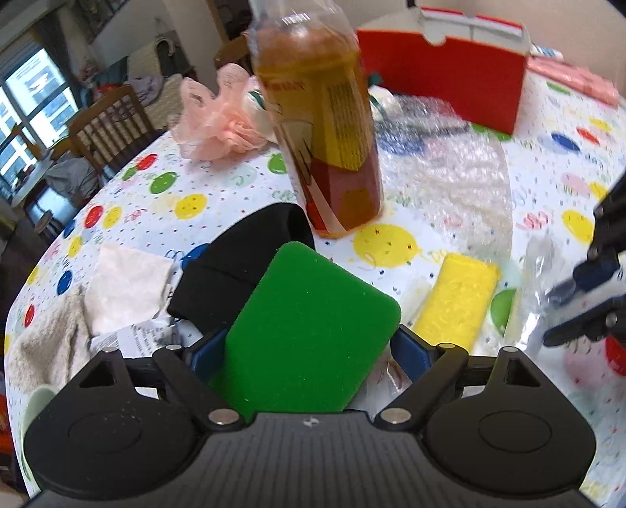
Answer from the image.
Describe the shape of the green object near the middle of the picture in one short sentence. It is a flat rectangle with rounded corners.
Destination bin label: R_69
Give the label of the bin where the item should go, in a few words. Bin R_69
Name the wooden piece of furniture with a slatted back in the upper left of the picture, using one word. Chair
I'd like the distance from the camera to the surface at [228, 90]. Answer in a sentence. From the viewpoint of this photo, the surface at [228, 90] is 29 cm away.
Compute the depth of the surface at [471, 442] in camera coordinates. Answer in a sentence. The camera's distance to the surface at [471, 442] comes out to 5 cm.
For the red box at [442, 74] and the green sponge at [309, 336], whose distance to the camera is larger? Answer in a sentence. Between the green sponge at [309, 336] and the red box at [442, 74], the one that lies farther from the camera is the red box.
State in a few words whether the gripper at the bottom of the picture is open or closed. It is open
